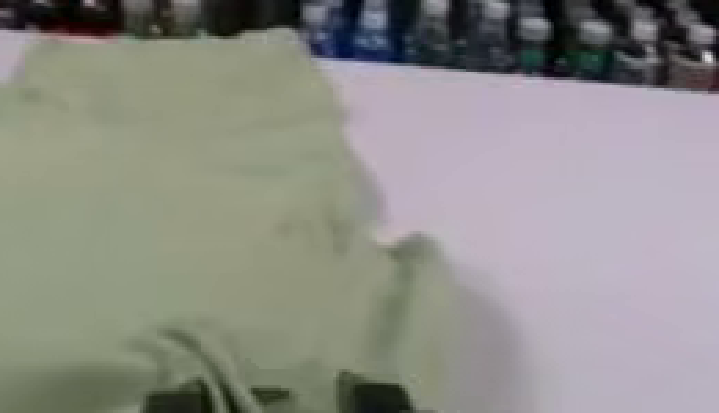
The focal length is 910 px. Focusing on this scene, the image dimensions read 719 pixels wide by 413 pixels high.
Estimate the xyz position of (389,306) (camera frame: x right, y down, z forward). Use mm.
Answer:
(10, 37, 338)

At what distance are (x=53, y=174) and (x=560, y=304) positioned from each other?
22.8 centimetres

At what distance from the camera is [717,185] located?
45.8 centimetres

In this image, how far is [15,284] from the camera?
0.336 m

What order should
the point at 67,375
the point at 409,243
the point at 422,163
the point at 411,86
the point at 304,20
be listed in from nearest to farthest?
the point at 67,375 → the point at 409,243 → the point at 422,163 → the point at 411,86 → the point at 304,20

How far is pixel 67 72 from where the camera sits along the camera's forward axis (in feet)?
1.622

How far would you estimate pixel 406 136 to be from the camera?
0.474 metres

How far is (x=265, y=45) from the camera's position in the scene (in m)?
0.546

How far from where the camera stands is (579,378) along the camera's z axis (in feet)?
1.084

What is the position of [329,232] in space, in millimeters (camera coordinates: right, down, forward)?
(-14, 11, 384)

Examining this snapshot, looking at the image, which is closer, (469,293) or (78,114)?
(469,293)

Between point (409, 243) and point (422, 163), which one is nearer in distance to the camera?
point (409, 243)

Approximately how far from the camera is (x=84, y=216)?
1.251ft

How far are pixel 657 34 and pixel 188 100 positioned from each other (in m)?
0.991

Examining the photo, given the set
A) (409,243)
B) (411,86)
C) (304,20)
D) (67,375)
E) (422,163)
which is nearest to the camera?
(67,375)

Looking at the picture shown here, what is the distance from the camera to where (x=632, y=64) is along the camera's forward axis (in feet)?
4.207

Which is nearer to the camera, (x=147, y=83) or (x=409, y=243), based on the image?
(x=409, y=243)

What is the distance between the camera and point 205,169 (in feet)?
1.379

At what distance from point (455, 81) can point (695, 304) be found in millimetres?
213

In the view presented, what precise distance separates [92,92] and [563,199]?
0.249m

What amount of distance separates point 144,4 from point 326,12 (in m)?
0.259

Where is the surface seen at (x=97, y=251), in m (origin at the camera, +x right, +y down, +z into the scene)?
(-0.106, 0.018, 0.359)

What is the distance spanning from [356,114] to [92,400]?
252 millimetres
